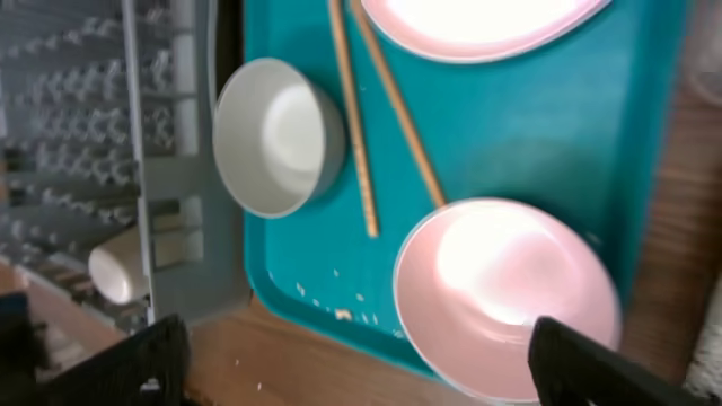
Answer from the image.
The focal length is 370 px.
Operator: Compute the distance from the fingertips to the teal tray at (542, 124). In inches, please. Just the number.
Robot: 7.4
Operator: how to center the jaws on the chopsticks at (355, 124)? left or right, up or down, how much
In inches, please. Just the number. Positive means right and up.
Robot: -0.1, 0.3
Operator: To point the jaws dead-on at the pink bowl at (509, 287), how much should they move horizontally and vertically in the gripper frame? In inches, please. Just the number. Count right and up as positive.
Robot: 3.9, -3.1
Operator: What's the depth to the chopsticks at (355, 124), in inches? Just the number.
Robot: 11.2
